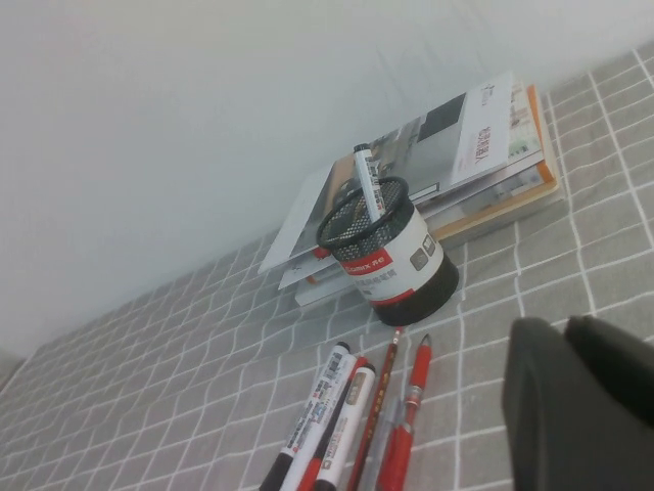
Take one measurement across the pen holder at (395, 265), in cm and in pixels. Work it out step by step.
Actual size: about 13.2 cm
Edges: (348, 196), (437, 308)
Size in pixels = sqrt((437 - 348)^2 + (308 - 196)^2) = 143 px
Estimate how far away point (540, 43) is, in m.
0.719
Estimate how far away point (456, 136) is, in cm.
62.7
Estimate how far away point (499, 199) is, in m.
0.550
